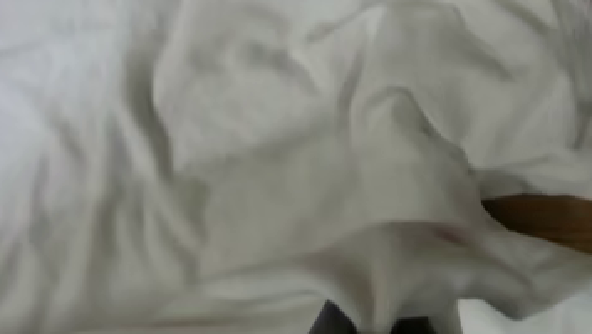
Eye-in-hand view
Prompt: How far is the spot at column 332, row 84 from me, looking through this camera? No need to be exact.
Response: Somewhere near 0.23 m.

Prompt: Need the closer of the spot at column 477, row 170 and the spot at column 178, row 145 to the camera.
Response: Should be the spot at column 477, row 170.

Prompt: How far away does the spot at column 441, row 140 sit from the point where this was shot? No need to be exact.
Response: Looks like 0.20 m.

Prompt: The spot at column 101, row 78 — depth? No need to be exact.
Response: Estimated at 0.30 m.

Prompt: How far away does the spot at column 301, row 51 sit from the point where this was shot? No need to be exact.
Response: 0.24 m or so.

